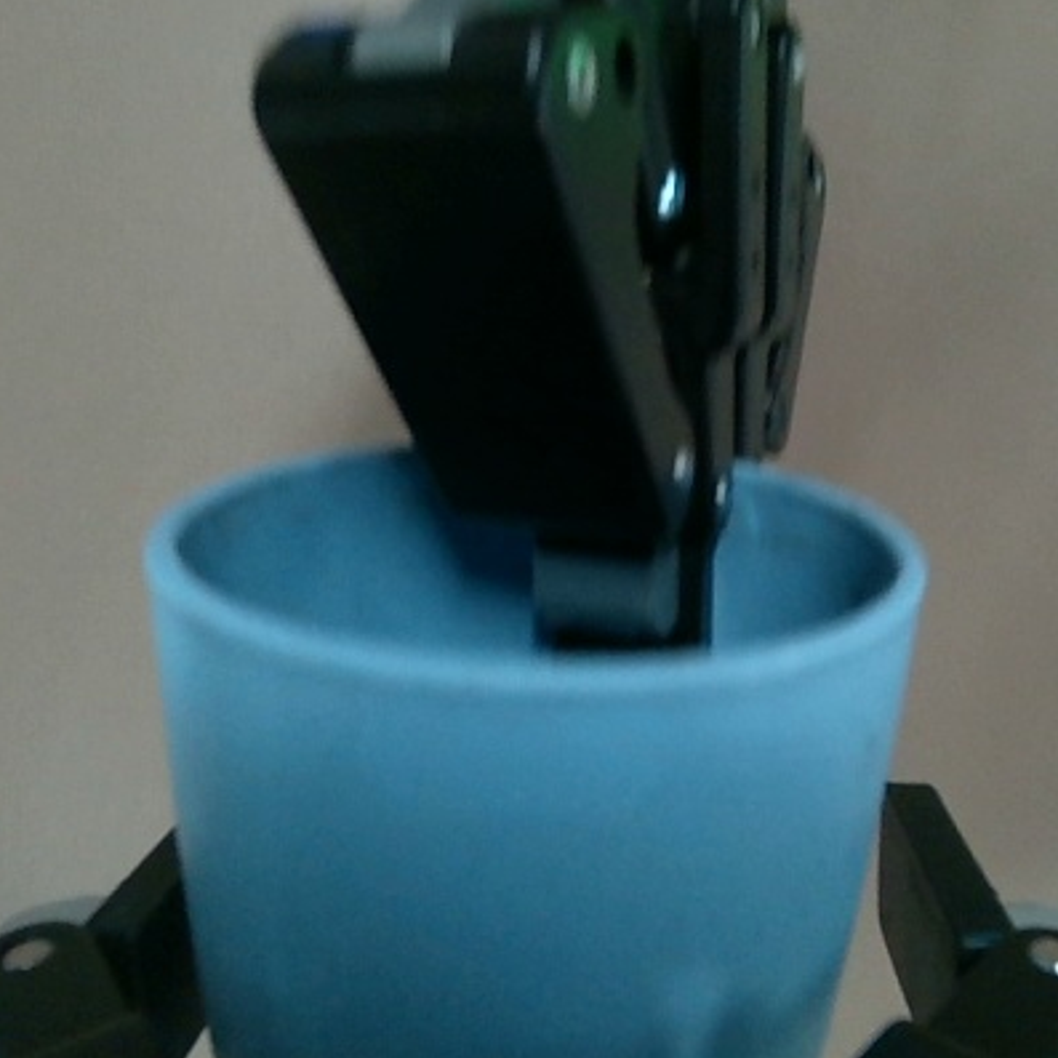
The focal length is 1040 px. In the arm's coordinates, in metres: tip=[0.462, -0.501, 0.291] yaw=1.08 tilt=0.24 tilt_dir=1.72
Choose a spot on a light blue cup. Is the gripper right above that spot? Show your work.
Light blue cup: pixel (481, 854)
Spot straight below the gripper: (575, 844)
Gap right in the image ≈ -0.016 m
Gap up in the image ≈ 0.022 m
Image right, in the arm's axes = (cos(yaw), sin(yaw)) = (cos(1.08), sin(1.08)) = (0.471, 0.882)
Image up, in the arm's axes = (-sin(yaw), cos(yaw)) = (-0.882, 0.471)
Move = gap right · image right + gap up · image up = -0.016 · (0.471, 0.882) + 0.022 · (-0.882, 0.471) = (-0.027, -0.004) m
Target = tip + move = (0.462, -0.501) + (-0.027, -0.004) = (0.435, -0.505) m
Length of the move = √((-0.027)² + (-0.004)²) = 0.027 m
Lined up (within 0.02 m)? 0.027 ≥ 0.02, so no
